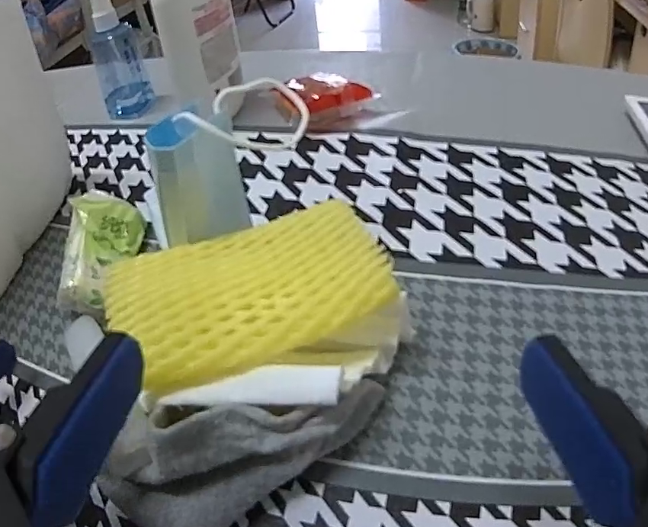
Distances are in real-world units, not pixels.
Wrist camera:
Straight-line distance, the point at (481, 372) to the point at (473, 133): 0.197 m.
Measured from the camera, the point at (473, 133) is 0.325 m away.
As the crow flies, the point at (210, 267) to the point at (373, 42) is 2.478 m.
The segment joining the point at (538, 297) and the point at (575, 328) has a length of 0.026 m.
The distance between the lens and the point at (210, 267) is 0.189 m.
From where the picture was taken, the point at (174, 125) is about 0.187 m away.
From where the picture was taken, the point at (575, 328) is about 0.204 m away.
